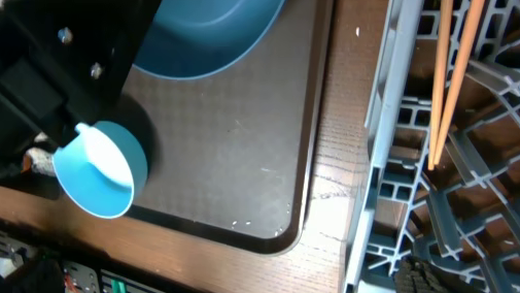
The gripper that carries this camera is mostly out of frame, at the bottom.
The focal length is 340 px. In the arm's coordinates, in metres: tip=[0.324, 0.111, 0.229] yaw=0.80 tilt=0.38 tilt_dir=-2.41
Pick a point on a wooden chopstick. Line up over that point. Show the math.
Wooden chopstick: pixel (468, 41)
Where the gripper would land: (325, 106)
Error right in the picture ≈ 0.089 m
Error up in the picture ≈ 0.059 m
Picture right, in the arm's axes = (cos(yaw), sin(yaw)) = (cos(0.80), sin(0.80)) = (0.697, 0.717)
Picture up, in the arm's axes = (-sin(yaw), cos(yaw)) = (-0.717, 0.697)
Move = error right × picture right + error up × picture up = 0.089 × (0.697, 0.717) + 0.059 × (-0.717, 0.697) = (0.020, 0.105) m
Goal = tip + move = (0.324, 0.111) + (0.020, 0.105) = (0.344, 0.216) m
Distance to move = √(0.020² + 0.105²) = 0.107 m
Already lined up (within 0.02 m)? 0.107 ≥ 0.02, so no
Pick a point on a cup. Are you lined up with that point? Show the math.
Cup: pixel (99, 164)
Where the gripper would land: (325, 106)
Error right in the picture ≈ -0.274 m
Error up in the picture ≈ -0.101 m
Picture right, in the arm's axes = (cos(yaw), sin(yaw)) = (cos(0.80), sin(0.80)) = (0.697, 0.717)
Picture up, in the arm's axes = (-sin(yaw), cos(yaw)) = (-0.717, 0.697)
Move = error right × picture right + error up × picture up = -0.274 × (0.697, 0.717) + (-0.101) × (-0.717, 0.697) = (-0.119, -0.267) m
Goal = tip + move = (0.324, 0.111) + (-0.119, -0.267) = (0.205, -0.156) m
Distance to move = √((-0.119)² + (-0.267)²) = 0.292 m
Lined up (within 0.02 m)? 0.292 ≥ 0.02, so no
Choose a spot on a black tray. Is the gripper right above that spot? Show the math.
Black tray: pixel (234, 119)
Where the gripper would land: (325, 106)
Error right in the picture ≈ -0.086 m
Error up in the picture ≈ -0.021 m
Picture right, in the arm's axes = (cos(yaw), sin(yaw)) = (cos(0.80), sin(0.80)) = (0.697, 0.717)
Picture up, in the arm's axes = (-sin(yaw), cos(yaw)) = (-0.717, 0.697)
Move = error right × picture right + error up × picture up = -0.086 × (0.697, 0.717) + (-0.021) × (-0.717, 0.697) = (-0.045, -0.076) m
Goal = tip + move = (0.324, 0.111) + (-0.045, -0.076) = (0.279, 0.035) m
Distance to move = √((-0.045)² + (-0.076)²) = 0.088 m
Lined up (within 0.02 m)? 0.088 ≥ 0.02, so no
